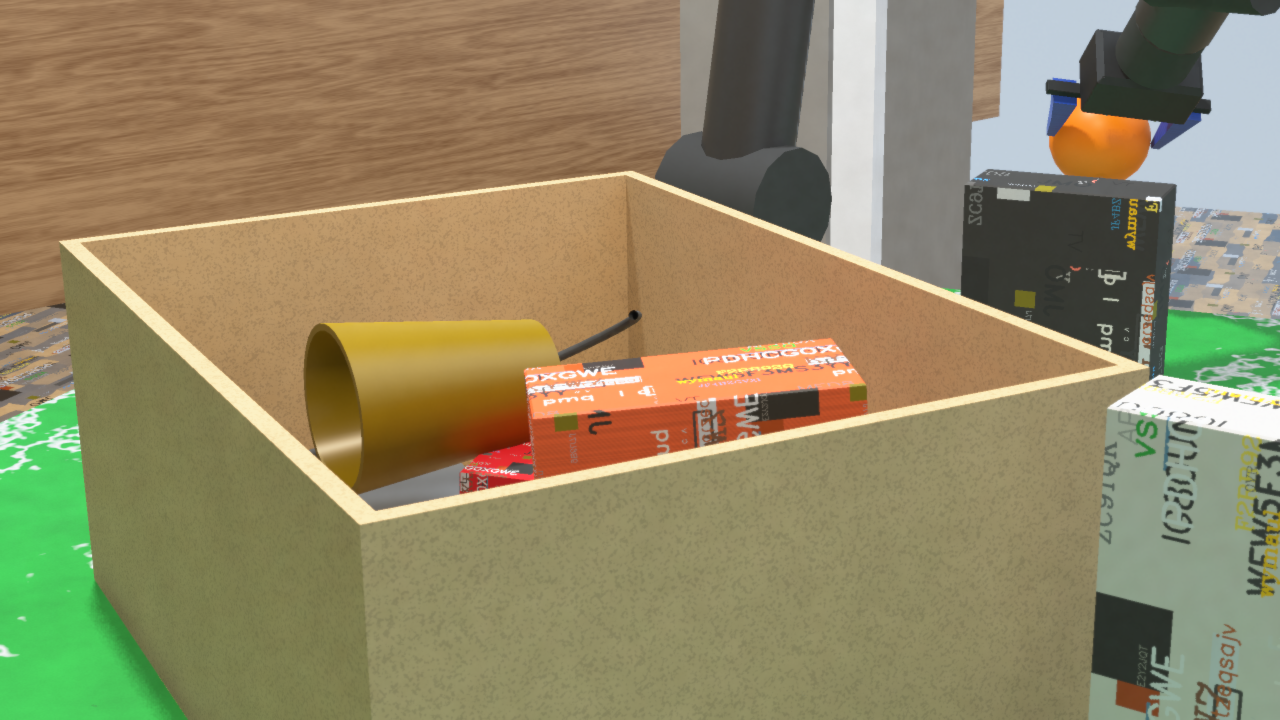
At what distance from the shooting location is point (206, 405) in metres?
0.714

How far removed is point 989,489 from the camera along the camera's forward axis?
2.253 ft

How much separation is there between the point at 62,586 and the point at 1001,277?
0.484 m

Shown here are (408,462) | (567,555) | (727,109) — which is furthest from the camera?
(727,109)

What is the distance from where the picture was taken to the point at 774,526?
2.121 feet

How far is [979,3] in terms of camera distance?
20.099ft

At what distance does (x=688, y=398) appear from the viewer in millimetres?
718

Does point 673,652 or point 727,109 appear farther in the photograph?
point 727,109

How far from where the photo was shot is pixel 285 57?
4.556 meters

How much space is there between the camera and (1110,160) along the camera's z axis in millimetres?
1390

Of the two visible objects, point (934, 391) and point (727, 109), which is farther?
point (727, 109)

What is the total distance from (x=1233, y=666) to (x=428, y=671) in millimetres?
253

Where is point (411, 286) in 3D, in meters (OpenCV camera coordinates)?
(-0.115, -0.037, 0.994)

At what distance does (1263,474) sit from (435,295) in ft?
1.648

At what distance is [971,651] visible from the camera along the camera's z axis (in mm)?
703

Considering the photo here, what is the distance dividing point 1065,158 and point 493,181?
3703mm

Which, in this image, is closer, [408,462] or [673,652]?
[673,652]

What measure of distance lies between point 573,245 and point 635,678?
1.409ft

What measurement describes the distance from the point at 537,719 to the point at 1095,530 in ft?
0.739

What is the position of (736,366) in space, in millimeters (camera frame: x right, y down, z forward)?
(37, 2, 752)

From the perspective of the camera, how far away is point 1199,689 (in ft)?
2.073

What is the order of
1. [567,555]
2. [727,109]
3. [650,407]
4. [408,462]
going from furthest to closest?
[727,109] > [408,462] > [650,407] > [567,555]

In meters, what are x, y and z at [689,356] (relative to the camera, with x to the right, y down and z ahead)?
(0.019, -0.001, 0.769)
